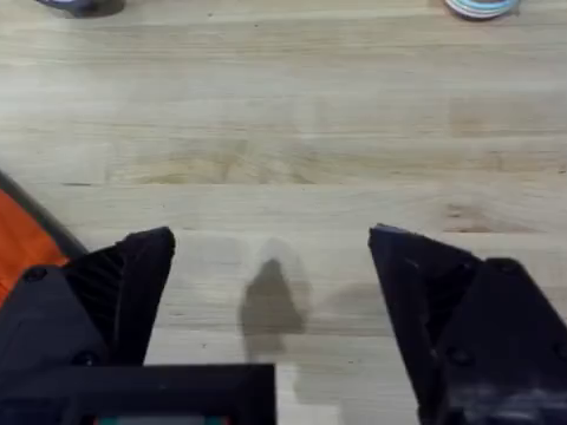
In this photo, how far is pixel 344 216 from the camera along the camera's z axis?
39.8cm

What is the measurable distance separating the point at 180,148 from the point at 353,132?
0.17 metres

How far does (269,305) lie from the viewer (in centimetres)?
38.3

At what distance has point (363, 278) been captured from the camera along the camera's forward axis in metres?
0.38

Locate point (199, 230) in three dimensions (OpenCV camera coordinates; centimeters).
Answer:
(-8.0, 1.7, 40.4)

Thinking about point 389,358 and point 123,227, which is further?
point 123,227

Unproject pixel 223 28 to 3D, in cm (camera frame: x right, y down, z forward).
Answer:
(-6.4, -19.6, 45.6)

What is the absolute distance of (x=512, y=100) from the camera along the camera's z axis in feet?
1.36

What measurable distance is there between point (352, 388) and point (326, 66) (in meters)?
0.30

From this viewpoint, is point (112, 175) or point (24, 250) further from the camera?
point (112, 175)

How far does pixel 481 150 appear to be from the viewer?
1.327 ft

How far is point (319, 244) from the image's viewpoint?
0.39 meters

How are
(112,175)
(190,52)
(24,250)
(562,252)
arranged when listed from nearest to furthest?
1. (24,250)
2. (562,252)
3. (112,175)
4. (190,52)

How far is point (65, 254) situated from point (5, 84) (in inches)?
8.77

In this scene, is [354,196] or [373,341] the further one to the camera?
[354,196]

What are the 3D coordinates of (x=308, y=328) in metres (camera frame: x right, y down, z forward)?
(0.022, 0.101, 0.376)

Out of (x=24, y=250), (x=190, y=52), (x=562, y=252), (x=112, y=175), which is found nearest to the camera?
(x=24, y=250)

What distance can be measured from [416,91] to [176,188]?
0.825 ft

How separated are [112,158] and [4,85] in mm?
161

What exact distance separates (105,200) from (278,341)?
0.703ft

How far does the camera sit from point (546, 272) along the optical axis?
0.38 metres

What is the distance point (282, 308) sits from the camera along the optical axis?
1.252ft

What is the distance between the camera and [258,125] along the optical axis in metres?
0.43
